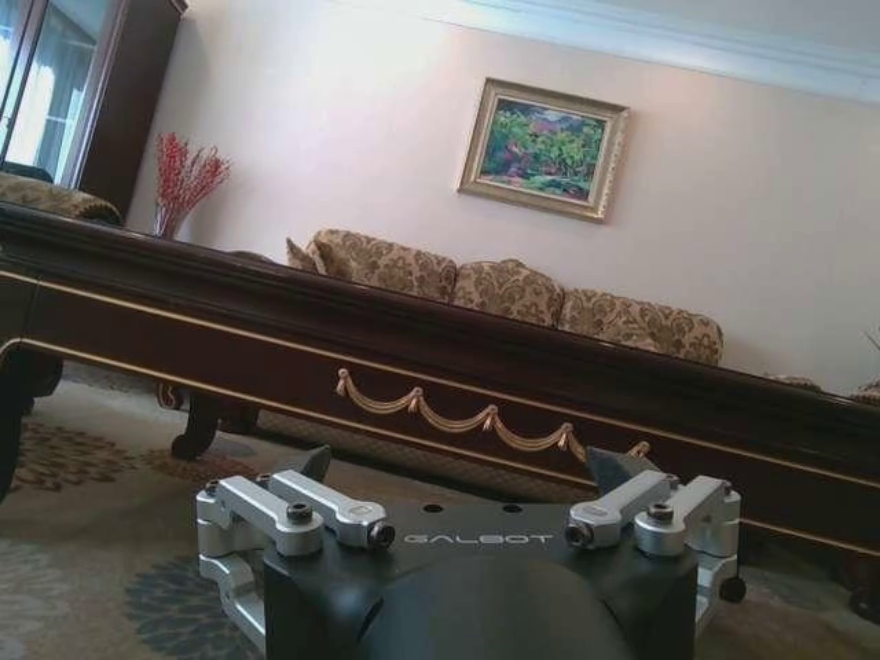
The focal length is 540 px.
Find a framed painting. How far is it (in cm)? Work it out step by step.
Pixel: (543, 146)
Endpoints: (472, 134), (617, 166)
Size in the image = √((617 − 472)² + (166 − 134)²) = 148 px
Actual size ≈ 80.0 cm
Depth = focal length × actual size / size in the image = 540 × 80.0 / 148 = 291.9 cm
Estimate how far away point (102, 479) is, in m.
1.193
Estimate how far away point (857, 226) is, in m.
2.797
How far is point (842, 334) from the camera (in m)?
2.758
